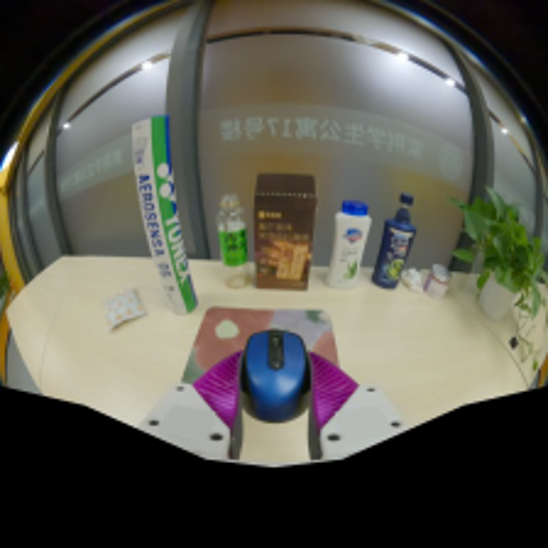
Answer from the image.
I want the one farther from the camera, the blue computer mouse near (x=275, y=365) or the brown box near (x=285, y=204).
(A) the brown box
(B) the blue computer mouse
=> (A)
Compute the depth of the dark blue bottle near (x=397, y=236) in camera coordinates.
(A) 412 mm
(B) 275 mm
(C) 183 mm
(D) 619 mm
=> (A)
The brown box near (x=285, y=204): how wide?
(A) 110 mm
(B) 189 mm
=> (A)
Distance, the dark blue bottle near (x=397, y=236) to the blue computer mouse near (x=275, y=365)?
(A) 116 mm
(B) 275 mm
(C) 424 mm
(D) 179 mm
=> (C)
